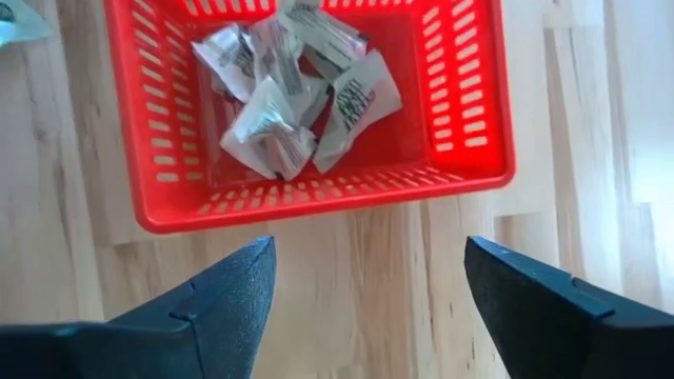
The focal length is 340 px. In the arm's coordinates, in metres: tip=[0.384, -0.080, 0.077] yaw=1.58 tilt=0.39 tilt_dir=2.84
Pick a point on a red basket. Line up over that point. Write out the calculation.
Red basket: pixel (315, 200)
Where the gripper would land: (340, 225)
Offset right in the image ≈ -0.017 m
Offset up in the image ≈ 0.015 m
Image right, in the arm's axes = (cos(yaw), sin(yaw)) = (cos(1.58), sin(1.58)) = (-0.009, 1.000)
Image up, in the arm's axes = (-sin(yaw), cos(yaw)) = (-1.000, -0.009)
Move = offset right · image right + offset up · image up = -0.017 · (-0.009, 1.000) + 0.015 · (-1.000, -0.009) = (-0.015, -0.017) m
Target = tip + move = (0.384, -0.080) + (-0.015, -0.017) = (0.369, -0.097) m
Distance to move = √((-0.015)² + (-0.017)²) = 0.023 m
Lined up to begin with (within 0.02 m)? 0.023 ≥ 0.02, so no
